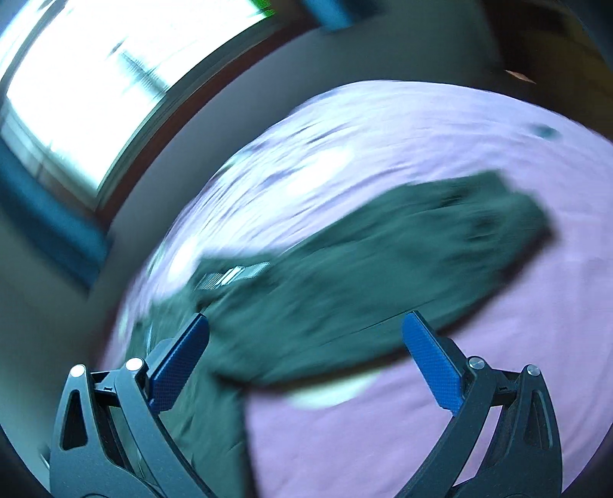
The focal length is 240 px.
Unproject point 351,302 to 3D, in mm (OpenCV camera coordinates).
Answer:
(32, 46, 190)

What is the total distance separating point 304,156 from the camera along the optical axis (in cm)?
41.6

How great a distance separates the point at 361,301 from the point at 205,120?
0.795 metres

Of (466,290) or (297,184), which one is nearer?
(466,290)

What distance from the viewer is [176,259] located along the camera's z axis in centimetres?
53.1

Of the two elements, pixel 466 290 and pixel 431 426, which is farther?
pixel 466 290

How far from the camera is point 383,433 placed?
0.113 metres

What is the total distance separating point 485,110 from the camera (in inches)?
8.90

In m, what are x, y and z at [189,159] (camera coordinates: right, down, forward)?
(-0.433, -0.312, 0.704)

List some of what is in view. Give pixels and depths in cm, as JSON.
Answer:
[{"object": "sheet", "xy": [504, 338], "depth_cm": 10.6}]

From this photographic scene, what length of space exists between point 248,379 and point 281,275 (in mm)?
114

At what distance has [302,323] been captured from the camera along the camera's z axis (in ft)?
0.667

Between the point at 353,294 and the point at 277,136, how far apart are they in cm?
50.3

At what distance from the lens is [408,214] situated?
207 millimetres

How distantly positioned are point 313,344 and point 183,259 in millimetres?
440

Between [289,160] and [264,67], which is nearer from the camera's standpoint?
[289,160]

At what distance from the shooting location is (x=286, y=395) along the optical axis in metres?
0.174

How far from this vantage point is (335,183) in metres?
0.314
